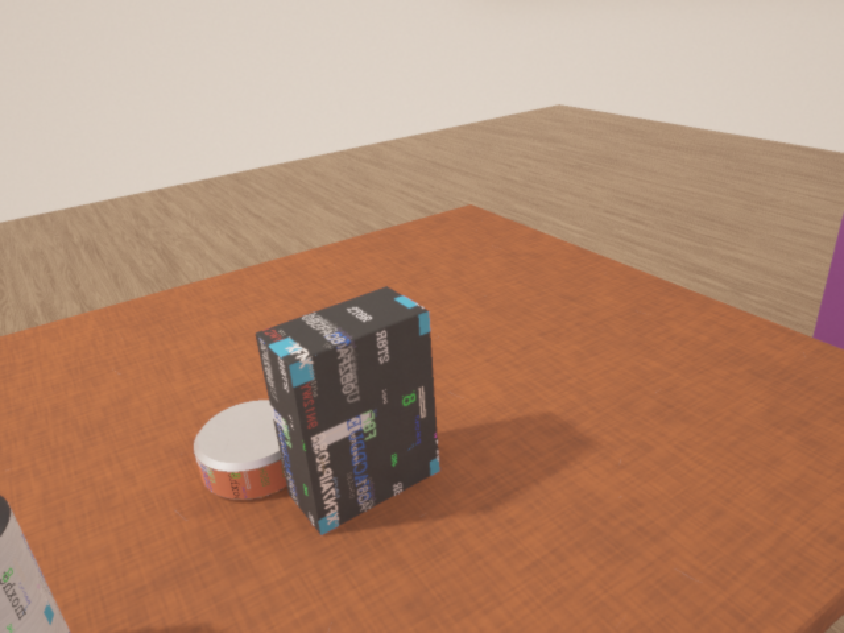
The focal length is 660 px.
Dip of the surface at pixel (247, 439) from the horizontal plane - 0°
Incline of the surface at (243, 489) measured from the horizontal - 90°
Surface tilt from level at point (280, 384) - 90°
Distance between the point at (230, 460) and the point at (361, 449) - 103 millimeters
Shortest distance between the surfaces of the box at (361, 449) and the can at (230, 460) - 5 millimeters
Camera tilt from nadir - 62°
